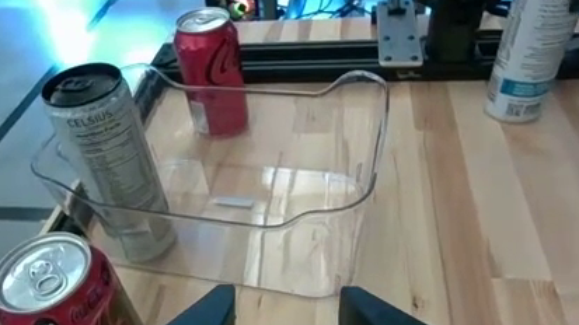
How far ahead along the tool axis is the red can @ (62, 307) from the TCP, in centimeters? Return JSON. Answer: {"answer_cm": 10}
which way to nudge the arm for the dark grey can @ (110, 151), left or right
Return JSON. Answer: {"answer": "left"}
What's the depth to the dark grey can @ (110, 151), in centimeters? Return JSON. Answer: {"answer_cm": 31}
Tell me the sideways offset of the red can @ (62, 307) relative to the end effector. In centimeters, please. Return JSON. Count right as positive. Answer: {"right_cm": -10}
